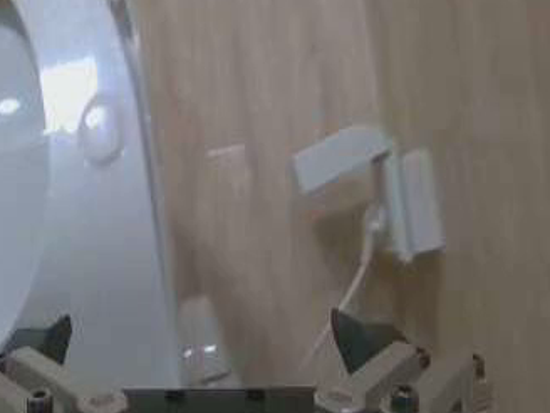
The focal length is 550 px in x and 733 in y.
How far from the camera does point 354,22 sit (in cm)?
76.5

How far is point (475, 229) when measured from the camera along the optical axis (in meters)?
0.52

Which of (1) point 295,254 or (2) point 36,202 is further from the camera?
(1) point 295,254

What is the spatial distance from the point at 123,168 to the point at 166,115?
0.38 meters

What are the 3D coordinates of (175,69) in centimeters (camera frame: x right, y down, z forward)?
(-14.4, -14.7, 75.8)

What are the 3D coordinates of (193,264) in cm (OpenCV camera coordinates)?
(-11.5, 6.0, 74.9)

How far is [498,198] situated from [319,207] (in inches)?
12.45

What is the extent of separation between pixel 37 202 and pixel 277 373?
15.94 inches

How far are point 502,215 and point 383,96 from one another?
11.49 inches

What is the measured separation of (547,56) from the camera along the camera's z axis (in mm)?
377

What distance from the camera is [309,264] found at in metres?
0.76

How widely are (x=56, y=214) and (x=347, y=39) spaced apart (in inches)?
19.33

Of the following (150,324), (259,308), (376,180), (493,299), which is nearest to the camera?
(150,324)

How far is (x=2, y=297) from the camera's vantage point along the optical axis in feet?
1.43

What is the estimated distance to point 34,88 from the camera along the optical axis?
1.563 feet

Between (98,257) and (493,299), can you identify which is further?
(493,299)

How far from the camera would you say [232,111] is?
75.9 centimetres

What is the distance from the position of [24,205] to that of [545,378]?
427mm

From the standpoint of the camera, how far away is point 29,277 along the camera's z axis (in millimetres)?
434

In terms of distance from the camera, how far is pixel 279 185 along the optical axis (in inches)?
29.86

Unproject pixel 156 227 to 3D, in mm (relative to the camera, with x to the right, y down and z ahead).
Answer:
(-87, 12, 390)

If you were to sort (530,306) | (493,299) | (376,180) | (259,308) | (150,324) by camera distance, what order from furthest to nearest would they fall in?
(259,308)
(376,180)
(493,299)
(530,306)
(150,324)

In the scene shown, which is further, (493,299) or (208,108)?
(208,108)
